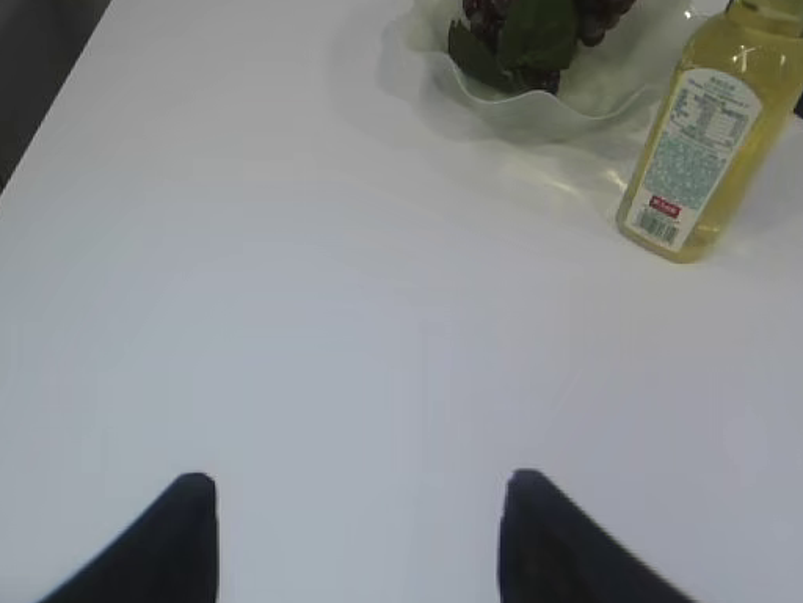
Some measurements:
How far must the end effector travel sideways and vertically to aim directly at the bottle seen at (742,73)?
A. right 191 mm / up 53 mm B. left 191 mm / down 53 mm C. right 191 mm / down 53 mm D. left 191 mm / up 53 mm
A

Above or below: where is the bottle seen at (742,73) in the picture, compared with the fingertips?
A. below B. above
B

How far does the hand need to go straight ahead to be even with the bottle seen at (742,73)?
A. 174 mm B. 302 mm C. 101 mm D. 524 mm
B

